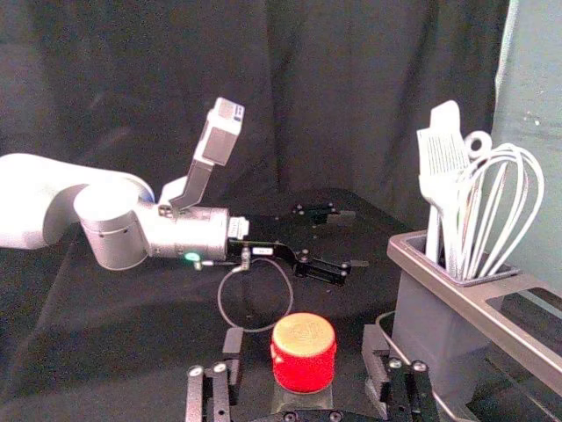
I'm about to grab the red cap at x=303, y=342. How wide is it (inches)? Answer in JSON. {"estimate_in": 1.1}
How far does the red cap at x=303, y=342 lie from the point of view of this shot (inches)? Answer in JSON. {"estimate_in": 6.1}
